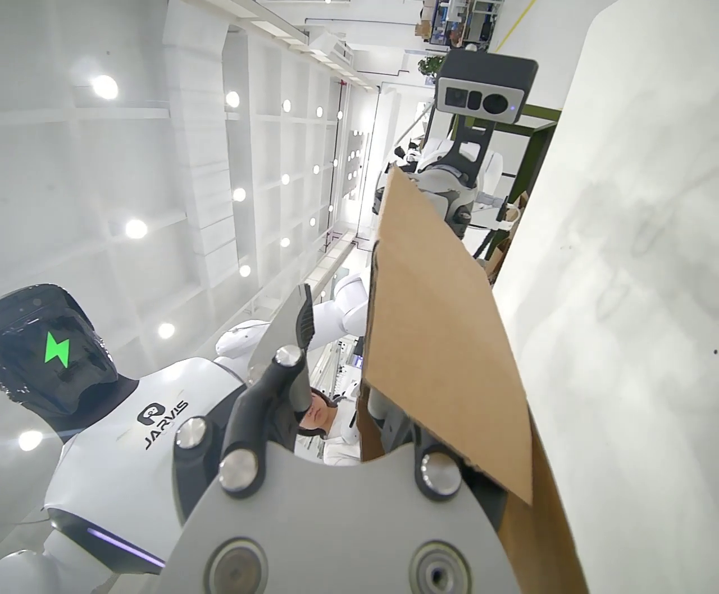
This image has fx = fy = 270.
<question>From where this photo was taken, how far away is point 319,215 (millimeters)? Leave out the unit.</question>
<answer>6689</answer>
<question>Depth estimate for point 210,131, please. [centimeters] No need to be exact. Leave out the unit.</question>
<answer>372</answer>
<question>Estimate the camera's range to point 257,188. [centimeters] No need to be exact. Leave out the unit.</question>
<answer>468</answer>
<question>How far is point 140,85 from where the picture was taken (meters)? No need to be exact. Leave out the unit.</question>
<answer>2.91</answer>
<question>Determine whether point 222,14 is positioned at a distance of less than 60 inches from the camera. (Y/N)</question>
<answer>N</answer>
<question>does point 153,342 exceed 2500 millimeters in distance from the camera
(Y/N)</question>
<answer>Y</answer>
